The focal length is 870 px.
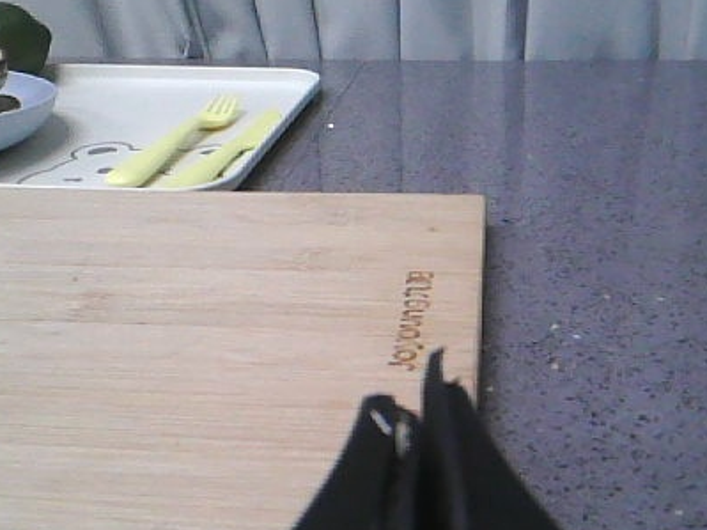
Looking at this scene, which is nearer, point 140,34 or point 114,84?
point 114,84

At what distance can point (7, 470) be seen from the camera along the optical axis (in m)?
0.245

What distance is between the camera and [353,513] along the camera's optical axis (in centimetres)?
8.4

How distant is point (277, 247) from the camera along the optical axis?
366mm

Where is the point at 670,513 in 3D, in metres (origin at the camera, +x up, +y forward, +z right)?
(-0.067, 0.238, 0.086)

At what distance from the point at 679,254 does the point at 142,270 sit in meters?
0.231

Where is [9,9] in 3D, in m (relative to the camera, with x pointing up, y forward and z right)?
(0.190, 0.657, -0.254)

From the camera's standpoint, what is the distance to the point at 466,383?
0.883 feet

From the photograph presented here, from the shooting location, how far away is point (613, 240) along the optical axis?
1.310 feet

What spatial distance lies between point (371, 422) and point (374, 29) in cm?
68.9

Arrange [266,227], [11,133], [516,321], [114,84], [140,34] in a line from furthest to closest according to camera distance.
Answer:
[140,34], [114,84], [11,133], [266,227], [516,321]

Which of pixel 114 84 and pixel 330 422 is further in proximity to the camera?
pixel 114 84

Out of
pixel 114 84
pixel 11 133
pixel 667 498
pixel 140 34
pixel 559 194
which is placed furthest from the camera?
pixel 140 34

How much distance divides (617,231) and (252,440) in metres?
0.229

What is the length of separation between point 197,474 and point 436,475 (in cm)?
15.9

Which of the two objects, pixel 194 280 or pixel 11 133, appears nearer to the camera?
pixel 194 280

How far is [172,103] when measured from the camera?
0.633 meters

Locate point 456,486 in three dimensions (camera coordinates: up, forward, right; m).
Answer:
(-0.022, 0.088, 0.010)

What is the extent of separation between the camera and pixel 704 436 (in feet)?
0.872

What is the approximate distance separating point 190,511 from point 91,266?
0.159 meters

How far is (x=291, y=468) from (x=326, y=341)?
65 mm

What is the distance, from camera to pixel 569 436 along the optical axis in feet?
0.883

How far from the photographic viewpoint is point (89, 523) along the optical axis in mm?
225
